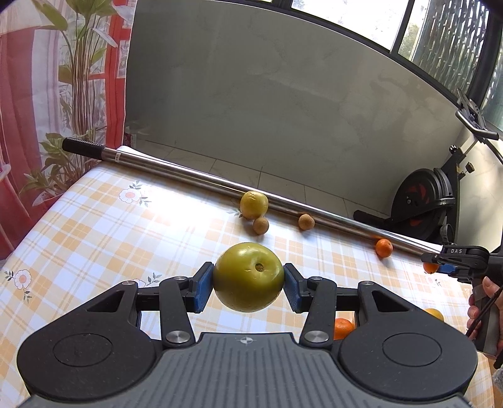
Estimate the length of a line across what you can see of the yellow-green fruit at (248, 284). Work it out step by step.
Real span: about 4.2 cm
Opposite edges: (248, 242), (248, 312)
Span in pixels = 312 - 242 = 70 px
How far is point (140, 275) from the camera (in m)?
0.261
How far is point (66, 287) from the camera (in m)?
0.211
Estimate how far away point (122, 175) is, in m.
0.389
